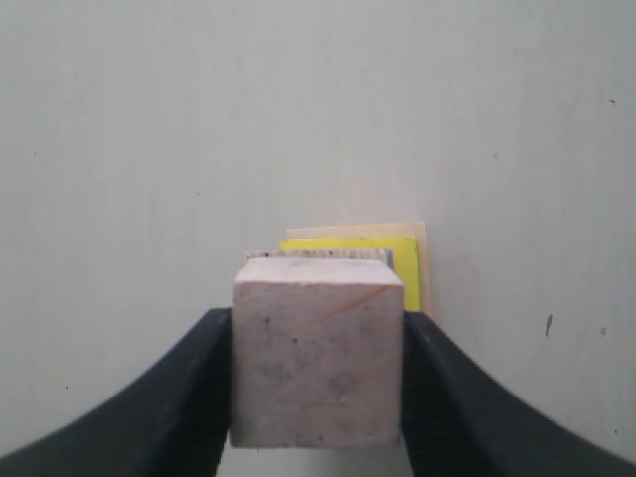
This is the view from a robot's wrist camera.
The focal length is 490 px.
What move do the gripper fingers need, in their own frame, to reach the small cube located at column 319, row 322? In cm, please. Answer in a sentence. -> It needs 0.1 cm to the left, 1.2 cm up and 0.8 cm back.
